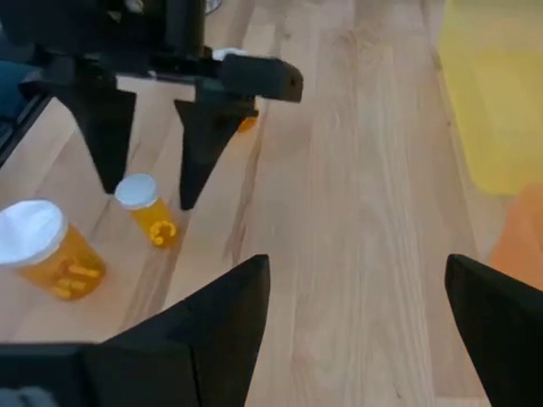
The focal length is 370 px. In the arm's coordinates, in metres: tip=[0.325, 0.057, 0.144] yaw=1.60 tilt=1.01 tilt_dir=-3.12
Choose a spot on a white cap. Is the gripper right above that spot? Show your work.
White cap: at (24, 232)
Where the gripper would land: (338, 381)
Offset right in the image ~ -0.188 m
Offset up in the image ~ 0.067 m
Image right, in the arm's axes = (cos(yaw), sin(yaw)) = (cos(1.60), sin(1.60)) = (-0.029, 1.000)
Image up, in the arm's axes = (-sin(yaw), cos(yaw)) = (-1.000, -0.029)
Move = offset right * image right + offset up * image up = -0.188 * (-0.029, 1.000) + 0.067 * (-1.000, -0.029) = (-0.062, -0.190) m
Target = tip + move = (0.325, 0.057) + (-0.062, -0.190) = (0.263, -0.133) m
Length of the move = sqrt((-0.062)**2 + (-0.190)**2) = 0.200 m
Lined up (within 0.02 m)? 0.200 >= 0.02, so no
